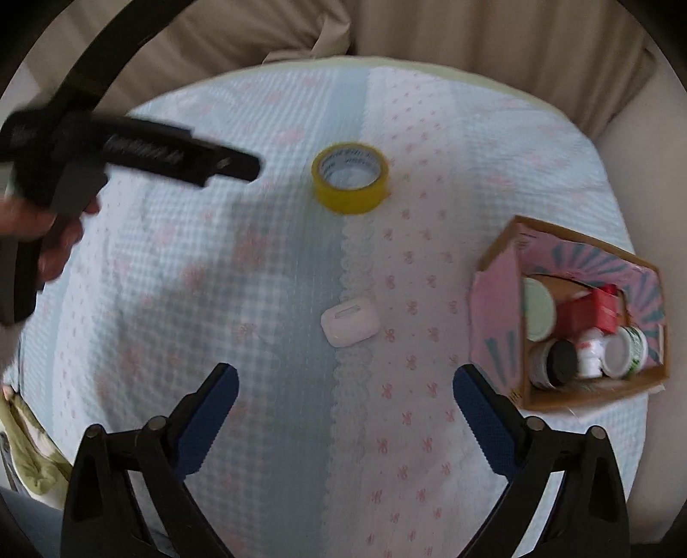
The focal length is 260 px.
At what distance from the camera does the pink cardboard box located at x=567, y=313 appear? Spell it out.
ten inches
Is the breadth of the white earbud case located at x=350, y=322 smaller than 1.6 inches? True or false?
false
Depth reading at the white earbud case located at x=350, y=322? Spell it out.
eleven inches
